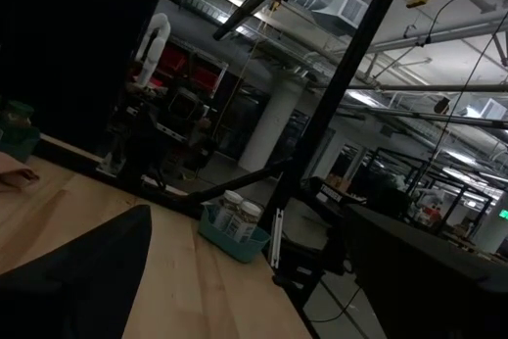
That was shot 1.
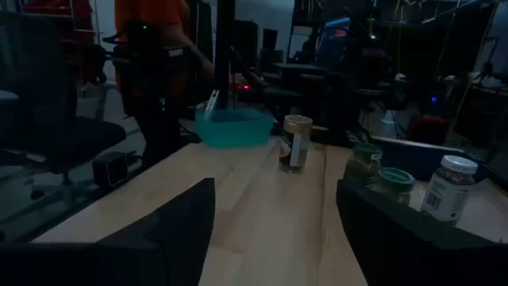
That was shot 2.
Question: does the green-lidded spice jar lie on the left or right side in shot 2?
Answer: right

